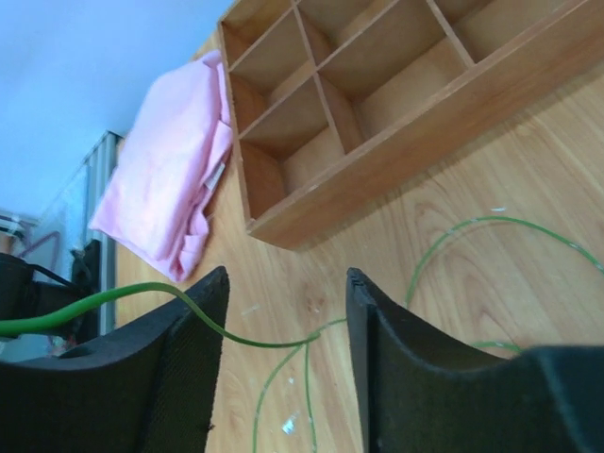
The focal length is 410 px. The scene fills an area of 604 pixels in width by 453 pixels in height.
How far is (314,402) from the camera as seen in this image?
10.43 inches

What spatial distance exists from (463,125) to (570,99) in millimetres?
55

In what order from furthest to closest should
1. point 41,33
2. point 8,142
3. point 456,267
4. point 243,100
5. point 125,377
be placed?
point 8,142 > point 41,33 > point 243,100 > point 456,267 > point 125,377

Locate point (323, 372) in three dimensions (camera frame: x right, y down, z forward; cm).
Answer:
(1.4, 9.6, 26.7)

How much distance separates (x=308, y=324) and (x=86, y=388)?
0.797 feet

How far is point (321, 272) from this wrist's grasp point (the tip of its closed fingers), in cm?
14.5

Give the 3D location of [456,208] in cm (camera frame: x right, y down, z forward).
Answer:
(9.1, -1.1, 23.9)

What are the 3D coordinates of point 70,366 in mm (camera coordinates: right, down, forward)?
(-33, 20, 58)

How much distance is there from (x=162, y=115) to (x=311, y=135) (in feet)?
0.79

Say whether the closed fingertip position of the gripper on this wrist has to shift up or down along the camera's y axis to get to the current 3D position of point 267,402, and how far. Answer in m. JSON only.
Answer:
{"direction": "down", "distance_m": 0.107}

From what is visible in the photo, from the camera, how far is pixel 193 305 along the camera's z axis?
104 millimetres

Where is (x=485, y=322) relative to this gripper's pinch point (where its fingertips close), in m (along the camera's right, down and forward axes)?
(0.101, 0.031, 0.062)

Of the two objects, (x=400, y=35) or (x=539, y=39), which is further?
(x=400, y=35)

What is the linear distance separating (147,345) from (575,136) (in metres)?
0.23

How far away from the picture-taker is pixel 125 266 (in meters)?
0.50

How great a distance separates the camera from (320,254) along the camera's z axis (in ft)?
0.98

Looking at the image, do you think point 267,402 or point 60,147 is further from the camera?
point 60,147

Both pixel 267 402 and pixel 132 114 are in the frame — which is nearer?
pixel 267 402

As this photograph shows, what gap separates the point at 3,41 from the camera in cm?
53.7

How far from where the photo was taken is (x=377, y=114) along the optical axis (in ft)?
0.97

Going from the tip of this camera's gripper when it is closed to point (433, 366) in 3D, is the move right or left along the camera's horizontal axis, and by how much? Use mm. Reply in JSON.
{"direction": "right", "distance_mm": 23}

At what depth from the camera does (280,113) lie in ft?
1.02

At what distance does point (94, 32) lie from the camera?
0.55 meters

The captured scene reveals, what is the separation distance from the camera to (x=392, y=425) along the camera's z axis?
0.07 meters

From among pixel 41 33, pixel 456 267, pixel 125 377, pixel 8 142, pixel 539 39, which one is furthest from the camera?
pixel 8 142

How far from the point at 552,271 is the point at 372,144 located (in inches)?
4.48

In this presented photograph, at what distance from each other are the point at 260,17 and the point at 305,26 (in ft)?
0.40
